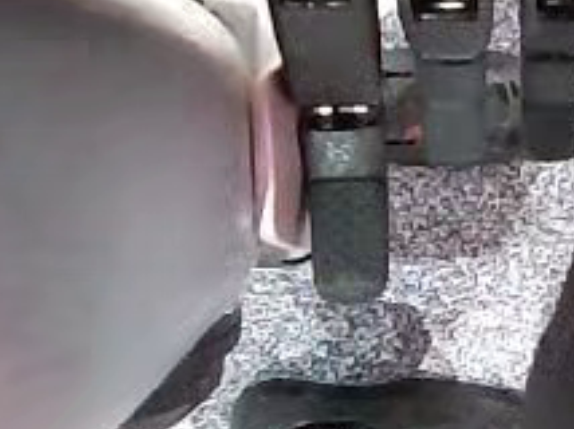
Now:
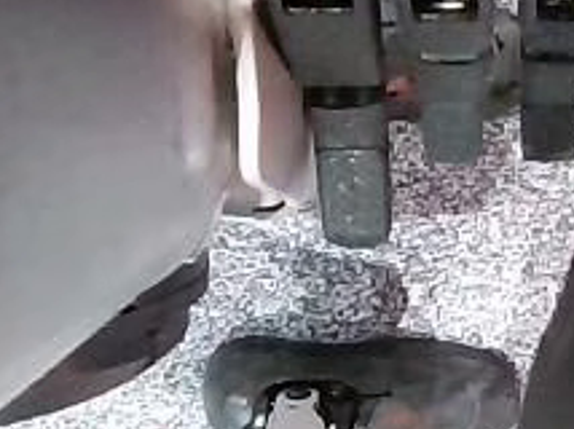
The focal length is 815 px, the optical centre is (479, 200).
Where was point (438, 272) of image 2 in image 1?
[458, 313]
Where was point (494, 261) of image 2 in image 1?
[514, 302]
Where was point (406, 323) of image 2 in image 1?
[427, 364]
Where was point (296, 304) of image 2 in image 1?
[320, 347]
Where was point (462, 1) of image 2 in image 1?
on the gripper
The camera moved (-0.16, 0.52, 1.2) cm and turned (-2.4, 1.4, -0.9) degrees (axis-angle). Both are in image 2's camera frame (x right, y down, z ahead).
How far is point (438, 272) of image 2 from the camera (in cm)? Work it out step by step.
In image 1: (458, 313)
Lens distortion: small
With the camera's turn undone = (458, 313) rotated by (2.4, -1.4, 0.9) degrees = (437, 278)
Shift in y = 278 - 272 = 6 px, too small to triangulate
Depth ~ 55.8 cm
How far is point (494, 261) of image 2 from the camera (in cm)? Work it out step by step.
In image 1: (514, 302)
Lens distortion: small
With the camera's turn undone = (514, 302) rotated by (2.4, -1.4, 0.9) degrees = (493, 268)
Shift in y = 268 - 261 = 7 px, too small to triangulate
Depth ~ 55.9 cm
